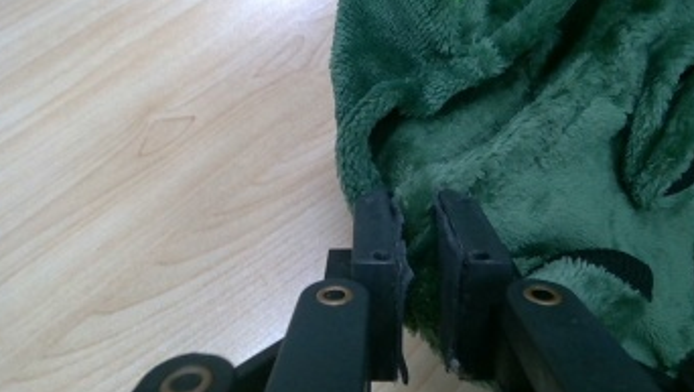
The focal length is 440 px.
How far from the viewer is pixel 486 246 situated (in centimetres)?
7.7

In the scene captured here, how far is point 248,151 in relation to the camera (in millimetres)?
214

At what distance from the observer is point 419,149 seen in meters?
0.105

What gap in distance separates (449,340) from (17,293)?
0.189 m

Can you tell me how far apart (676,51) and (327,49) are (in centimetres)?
16.4

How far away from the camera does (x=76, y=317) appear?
0.183m

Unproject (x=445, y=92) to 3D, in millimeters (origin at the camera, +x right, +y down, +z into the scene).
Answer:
(24, -25, 107)

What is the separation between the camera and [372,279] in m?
0.076

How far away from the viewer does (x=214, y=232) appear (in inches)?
7.75

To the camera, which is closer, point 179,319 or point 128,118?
point 179,319

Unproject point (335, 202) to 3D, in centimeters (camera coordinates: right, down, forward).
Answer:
(-0.5, 0.3, 20.1)

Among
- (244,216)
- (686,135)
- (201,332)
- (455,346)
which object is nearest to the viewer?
(455,346)

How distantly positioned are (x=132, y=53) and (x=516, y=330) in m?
0.244

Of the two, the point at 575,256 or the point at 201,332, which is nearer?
the point at 575,256

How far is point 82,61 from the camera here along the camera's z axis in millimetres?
239

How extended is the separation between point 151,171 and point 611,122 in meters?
0.189

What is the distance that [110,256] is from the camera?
0.193m

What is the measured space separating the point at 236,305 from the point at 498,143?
0.128 m

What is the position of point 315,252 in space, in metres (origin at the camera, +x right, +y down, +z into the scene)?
(-0.013, 0.025, 0.192)

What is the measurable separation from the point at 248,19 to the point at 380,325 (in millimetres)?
219

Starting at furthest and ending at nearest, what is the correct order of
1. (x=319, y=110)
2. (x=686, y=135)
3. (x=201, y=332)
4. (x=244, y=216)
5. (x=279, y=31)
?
1. (x=279, y=31)
2. (x=319, y=110)
3. (x=244, y=216)
4. (x=201, y=332)
5. (x=686, y=135)

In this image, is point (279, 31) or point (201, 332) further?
point (279, 31)

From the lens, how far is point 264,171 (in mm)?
209
